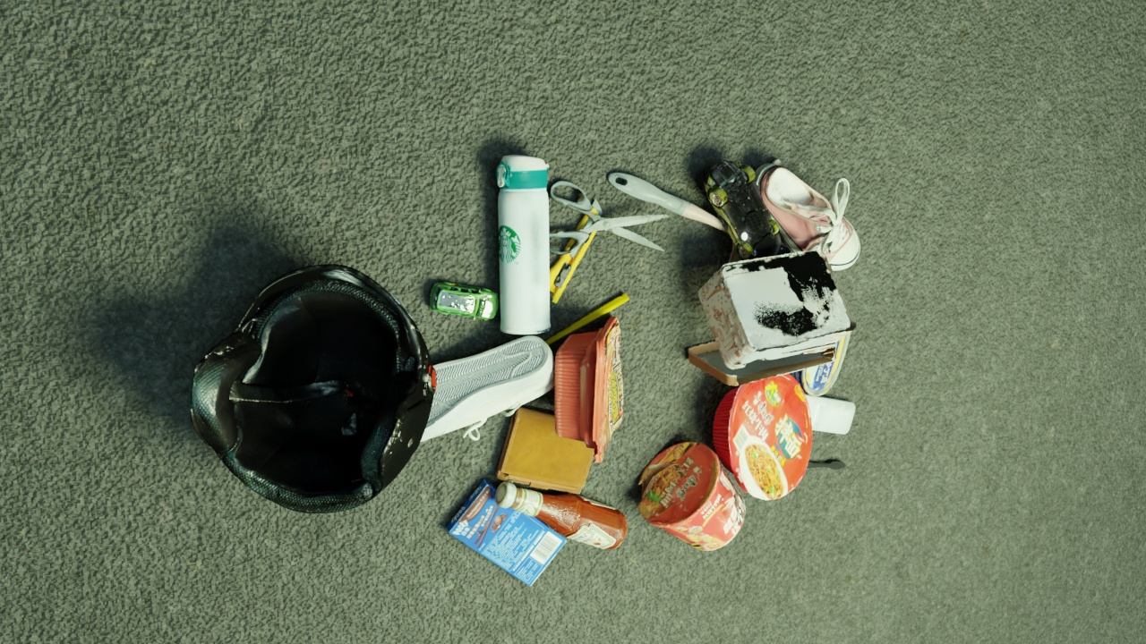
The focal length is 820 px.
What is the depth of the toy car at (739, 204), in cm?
113.1
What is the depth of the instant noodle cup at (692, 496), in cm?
119.6
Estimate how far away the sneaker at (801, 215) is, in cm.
118.2
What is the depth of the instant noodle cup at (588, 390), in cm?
108.5
